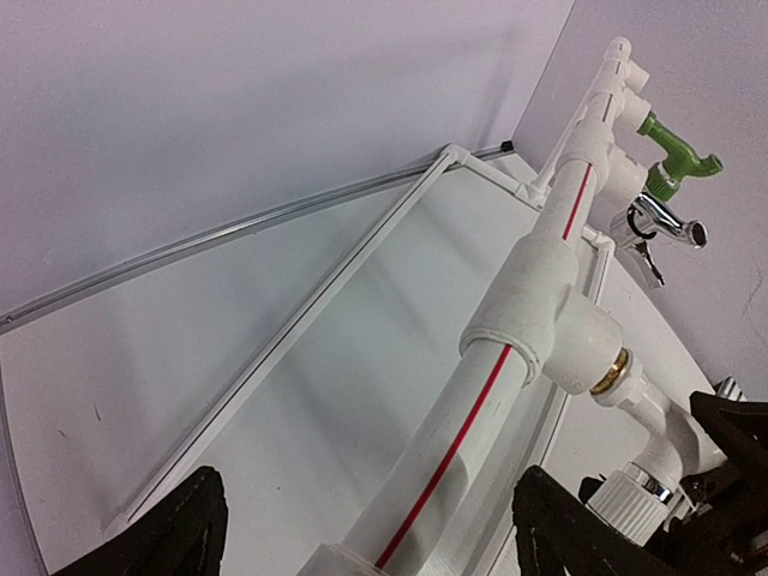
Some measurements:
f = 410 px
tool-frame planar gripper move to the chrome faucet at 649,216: right by 7.6 inches, then up by 1.0 inches
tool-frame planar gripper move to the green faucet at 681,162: right by 12.0 inches, then up by 2.3 inches
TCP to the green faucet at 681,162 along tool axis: 10.8 inches
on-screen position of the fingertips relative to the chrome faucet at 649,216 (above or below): below
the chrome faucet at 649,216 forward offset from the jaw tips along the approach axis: 6.9 inches
